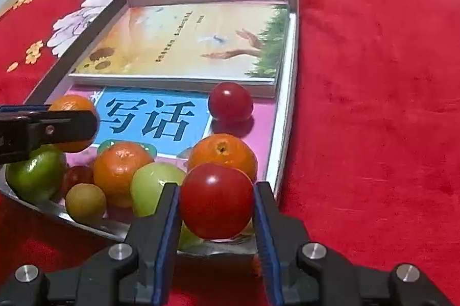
If the small red tomato at 215,193 were turned to face away from the green apple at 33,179, which way would it face in the image, left or right?
A. right
B. left
A.
Suppose a sound pulse were emitted from the camera. Which would it hit sooner, the green apple or the small red tomato at 215,193?
A. the small red tomato
B. the green apple
A.
In which direction, leftward or rightward from the camera, would a sideways sweep of the green apple bring it into contact with the small red tomato at 215,193?
A. leftward
B. rightward
B.
Which of the green apple or the small red tomato at 215,193 would a ball rolled straight from the camera at constant speed take longer to hit, if aimed at each in turn?
A. the green apple
B. the small red tomato
A.
